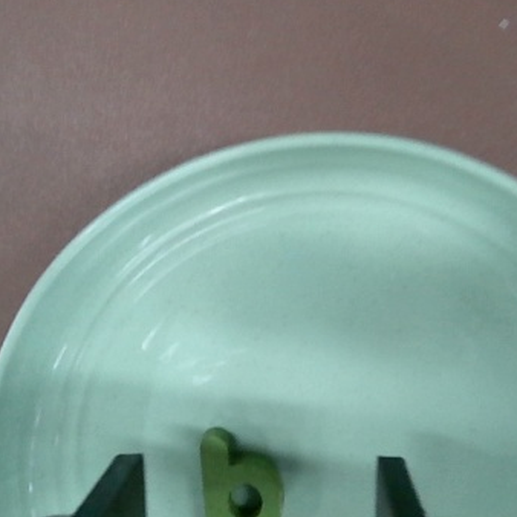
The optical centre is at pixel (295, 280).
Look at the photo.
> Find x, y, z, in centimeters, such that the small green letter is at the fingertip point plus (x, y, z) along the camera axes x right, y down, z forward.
(-0.6, -0.2, 1.3)
